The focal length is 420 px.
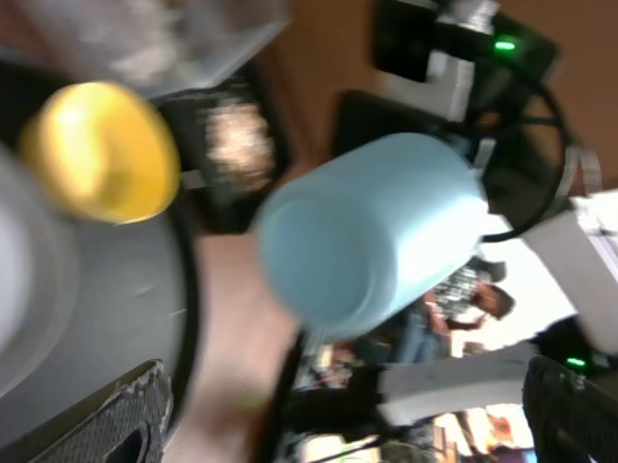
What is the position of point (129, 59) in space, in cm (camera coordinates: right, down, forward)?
(-17.5, -16.9, 42.7)

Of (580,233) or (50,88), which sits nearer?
(580,233)

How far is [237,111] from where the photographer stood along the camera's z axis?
2.130 ft

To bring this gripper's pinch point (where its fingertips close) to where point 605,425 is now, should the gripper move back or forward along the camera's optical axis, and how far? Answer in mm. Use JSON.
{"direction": "back", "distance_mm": 33}

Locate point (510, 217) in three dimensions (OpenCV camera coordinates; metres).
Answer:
(0.158, -0.011, 0.313)

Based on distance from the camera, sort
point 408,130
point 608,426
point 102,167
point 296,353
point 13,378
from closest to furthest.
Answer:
point 608,426 < point 408,130 < point 13,378 < point 102,167 < point 296,353

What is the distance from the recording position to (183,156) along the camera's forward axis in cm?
50.2

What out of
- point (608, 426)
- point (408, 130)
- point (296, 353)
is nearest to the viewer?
point (608, 426)

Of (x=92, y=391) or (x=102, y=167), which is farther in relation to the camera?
(x=102, y=167)

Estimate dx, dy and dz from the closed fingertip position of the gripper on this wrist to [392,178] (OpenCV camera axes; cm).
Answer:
(2.3, -5.4, 6.1)

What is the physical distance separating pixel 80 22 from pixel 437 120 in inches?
14.01

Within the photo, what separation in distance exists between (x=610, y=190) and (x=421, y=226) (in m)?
0.916

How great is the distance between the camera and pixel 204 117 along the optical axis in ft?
1.887

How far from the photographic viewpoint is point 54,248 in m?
0.351

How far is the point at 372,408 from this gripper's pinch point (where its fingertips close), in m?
0.470

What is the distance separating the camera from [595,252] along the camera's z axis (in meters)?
0.332

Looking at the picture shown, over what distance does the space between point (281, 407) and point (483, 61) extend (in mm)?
521

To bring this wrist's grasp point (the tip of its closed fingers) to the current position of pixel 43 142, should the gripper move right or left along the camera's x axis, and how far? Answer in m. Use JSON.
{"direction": "left", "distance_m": 0.202}

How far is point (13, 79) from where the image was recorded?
0.349m

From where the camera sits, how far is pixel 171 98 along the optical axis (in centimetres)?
51.7

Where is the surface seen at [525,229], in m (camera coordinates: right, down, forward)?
(0.173, -0.002, 0.318)

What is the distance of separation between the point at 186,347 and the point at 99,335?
10.4 centimetres

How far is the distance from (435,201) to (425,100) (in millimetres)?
110

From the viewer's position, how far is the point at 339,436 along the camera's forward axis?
557 millimetres

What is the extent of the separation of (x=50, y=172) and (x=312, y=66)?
631 millimetres

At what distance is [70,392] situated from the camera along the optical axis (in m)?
0.343

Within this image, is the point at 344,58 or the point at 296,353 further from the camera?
the point at 344,58
